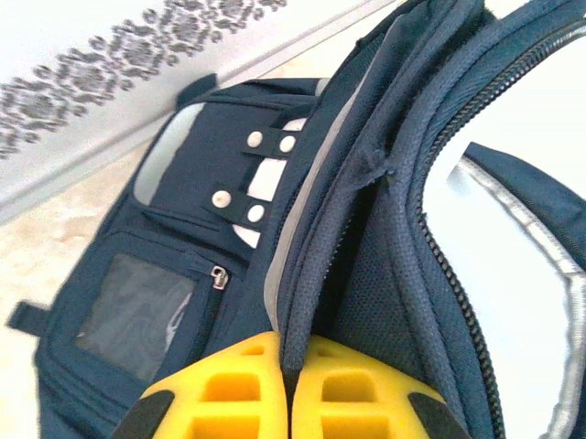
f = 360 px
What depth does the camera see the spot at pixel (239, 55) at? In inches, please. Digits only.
18.1
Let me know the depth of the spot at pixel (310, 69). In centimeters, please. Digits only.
44.7
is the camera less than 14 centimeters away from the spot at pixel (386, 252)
Yes
